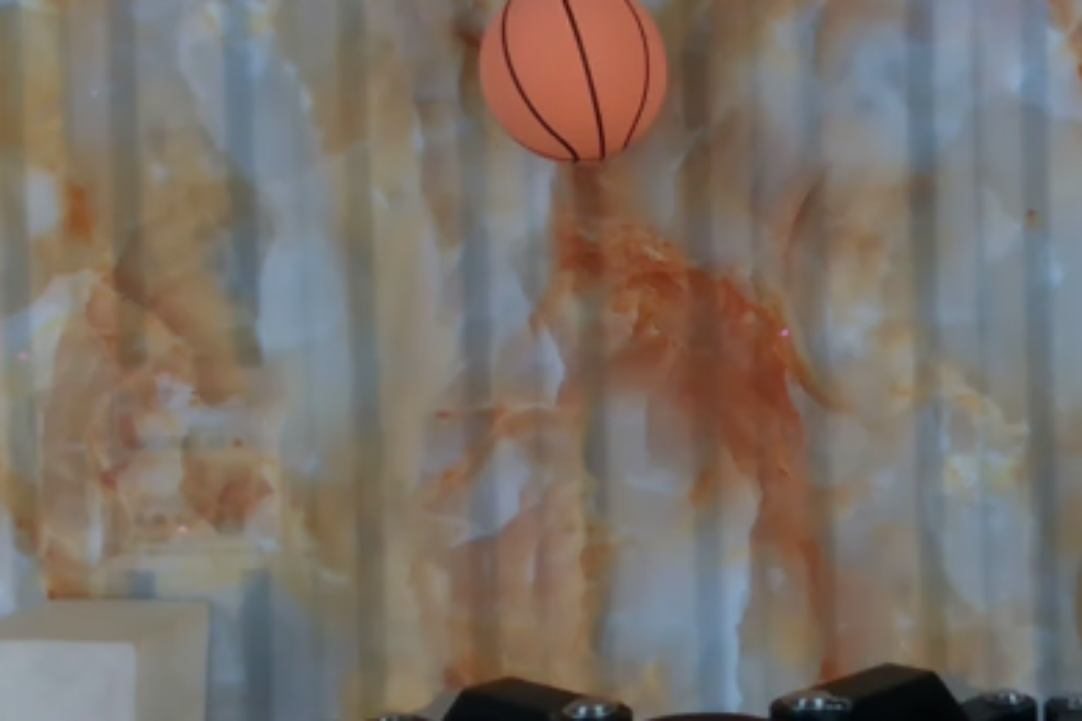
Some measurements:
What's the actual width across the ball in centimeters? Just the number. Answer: 5.8
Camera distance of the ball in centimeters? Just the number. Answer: 38.8
